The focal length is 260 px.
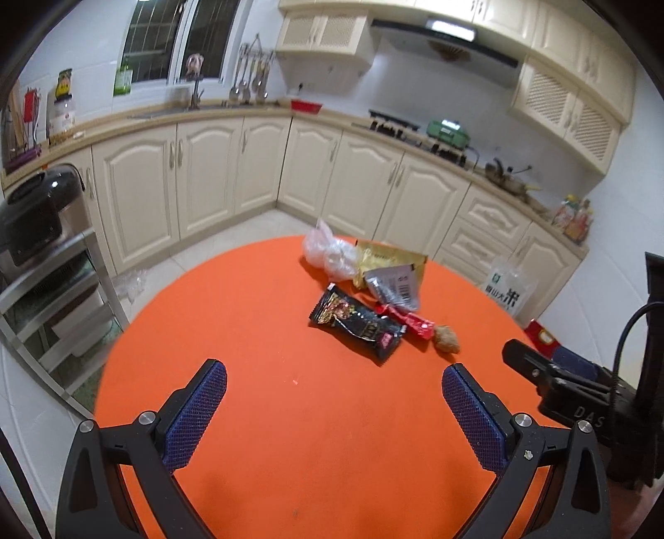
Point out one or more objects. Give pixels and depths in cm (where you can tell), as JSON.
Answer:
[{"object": "red wrapper", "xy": [409, 319], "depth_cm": 33.2}, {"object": "knotted clear plastic bag", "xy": [328, 253]}, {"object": "round orange table", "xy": [257, 414], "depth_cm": 20.9}, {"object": "gold pouch", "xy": [390, 261]}, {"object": "black snack wrapper", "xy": [357, 323], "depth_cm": 30.6}, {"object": "barcode", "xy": [405, 296]}]

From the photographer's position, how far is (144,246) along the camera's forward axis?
3.732ft

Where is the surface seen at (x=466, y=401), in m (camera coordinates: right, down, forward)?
(0.055, 0.045, 0.092)

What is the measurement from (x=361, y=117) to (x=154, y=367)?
2042mm

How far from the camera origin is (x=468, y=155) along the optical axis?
1.47m

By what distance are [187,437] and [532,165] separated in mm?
2227

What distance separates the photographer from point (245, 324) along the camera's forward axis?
0.28 meters

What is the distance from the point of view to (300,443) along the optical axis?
0.654ft

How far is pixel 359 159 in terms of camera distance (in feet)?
5.06

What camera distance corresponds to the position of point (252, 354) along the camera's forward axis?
25.4cm

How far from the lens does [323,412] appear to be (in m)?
0.23

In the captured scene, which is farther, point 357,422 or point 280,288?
point 280,288

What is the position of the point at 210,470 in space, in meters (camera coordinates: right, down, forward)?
(-0.099, 0.144, 0.159)

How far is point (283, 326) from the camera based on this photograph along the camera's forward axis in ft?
0.95

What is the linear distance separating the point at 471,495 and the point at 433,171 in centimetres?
155.0

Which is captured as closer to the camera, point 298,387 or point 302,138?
point 298,387

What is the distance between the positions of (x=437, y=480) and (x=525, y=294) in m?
1.54

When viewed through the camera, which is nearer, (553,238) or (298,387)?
(298,387)
